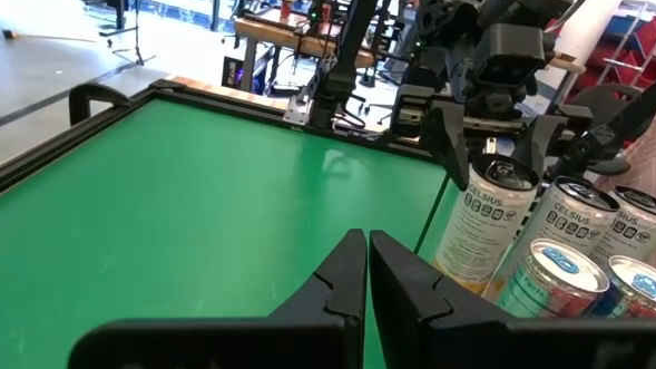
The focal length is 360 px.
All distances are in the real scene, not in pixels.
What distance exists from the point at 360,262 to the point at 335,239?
432 mm

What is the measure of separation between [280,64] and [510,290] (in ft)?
10.78

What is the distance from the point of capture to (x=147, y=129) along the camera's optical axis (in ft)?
2.15

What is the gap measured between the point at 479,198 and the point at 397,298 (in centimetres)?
24.6

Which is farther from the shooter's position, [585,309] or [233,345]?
[585,309]

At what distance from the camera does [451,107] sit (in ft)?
1.08

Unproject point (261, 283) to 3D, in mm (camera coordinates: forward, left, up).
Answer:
(403, 74, -110)

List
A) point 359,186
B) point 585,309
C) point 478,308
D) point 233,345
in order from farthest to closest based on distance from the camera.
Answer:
point 359,186 → point 585,309 → point 478,308 → point 233,345

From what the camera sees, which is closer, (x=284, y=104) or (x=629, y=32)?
(x=284, y=104)

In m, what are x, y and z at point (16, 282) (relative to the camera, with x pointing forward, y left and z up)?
(0.330, 0.285, -0.090)

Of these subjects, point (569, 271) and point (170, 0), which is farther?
point (170, 0)

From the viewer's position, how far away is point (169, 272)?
0.38 m

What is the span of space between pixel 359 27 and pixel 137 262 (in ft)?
1.80

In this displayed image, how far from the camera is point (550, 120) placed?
330 millimetres

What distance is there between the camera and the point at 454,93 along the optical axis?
1.245 feet

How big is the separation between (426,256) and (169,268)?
34.2cm

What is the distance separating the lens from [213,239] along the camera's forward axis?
1.466 ft

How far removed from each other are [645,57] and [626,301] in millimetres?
4589

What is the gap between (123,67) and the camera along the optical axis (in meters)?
3.22

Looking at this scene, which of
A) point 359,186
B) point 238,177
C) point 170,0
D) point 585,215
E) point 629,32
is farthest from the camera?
point 170,0

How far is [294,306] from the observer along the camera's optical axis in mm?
62

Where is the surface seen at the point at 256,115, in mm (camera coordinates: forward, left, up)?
(811, 160, 155)

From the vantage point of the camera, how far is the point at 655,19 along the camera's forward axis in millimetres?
3399
